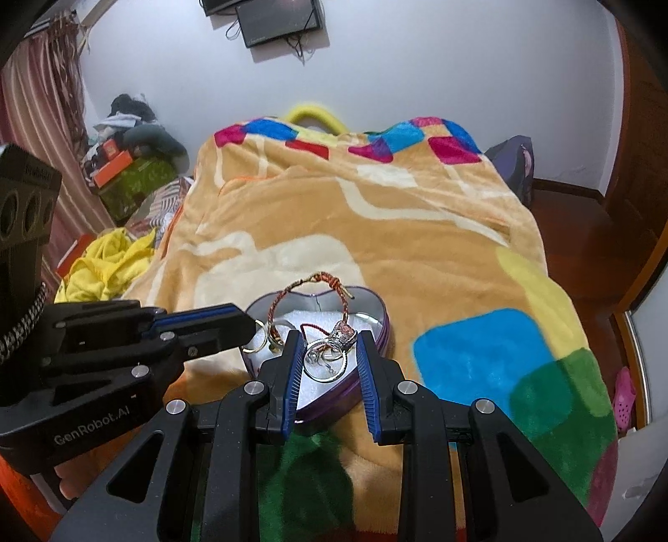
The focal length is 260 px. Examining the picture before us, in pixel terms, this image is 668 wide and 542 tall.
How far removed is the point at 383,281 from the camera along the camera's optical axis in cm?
21.2

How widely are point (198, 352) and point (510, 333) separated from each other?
0.650 feet

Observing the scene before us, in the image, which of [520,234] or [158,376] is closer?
[158,376]

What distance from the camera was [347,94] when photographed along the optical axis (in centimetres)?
109.3

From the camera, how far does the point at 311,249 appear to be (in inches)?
10.12

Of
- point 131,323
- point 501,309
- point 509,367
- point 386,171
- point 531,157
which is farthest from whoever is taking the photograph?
point 531,157

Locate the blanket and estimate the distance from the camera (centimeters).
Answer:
(376, 234), 25.2 centimeters

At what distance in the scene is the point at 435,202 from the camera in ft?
1.36

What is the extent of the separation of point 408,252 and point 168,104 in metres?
1.82

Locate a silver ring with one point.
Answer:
(326,367)

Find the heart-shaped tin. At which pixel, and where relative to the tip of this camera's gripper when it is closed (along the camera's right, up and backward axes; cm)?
[378, 311], offset (3.3, 1.4, -3.3)

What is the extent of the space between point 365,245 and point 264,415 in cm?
20.1

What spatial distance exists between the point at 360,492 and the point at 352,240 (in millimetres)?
215

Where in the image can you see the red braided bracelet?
(292, 294)

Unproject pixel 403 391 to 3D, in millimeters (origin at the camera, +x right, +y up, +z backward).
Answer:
(26, -38, -76)

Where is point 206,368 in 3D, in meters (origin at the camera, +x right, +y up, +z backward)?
(-0.094, -0.074, -0.180)

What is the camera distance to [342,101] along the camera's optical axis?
1130 mm

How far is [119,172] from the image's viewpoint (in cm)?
109.0

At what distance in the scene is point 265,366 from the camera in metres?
0.09

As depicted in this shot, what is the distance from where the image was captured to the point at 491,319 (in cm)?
16.1

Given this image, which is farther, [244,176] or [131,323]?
[244,176]

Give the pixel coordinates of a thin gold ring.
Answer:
[256, 343]
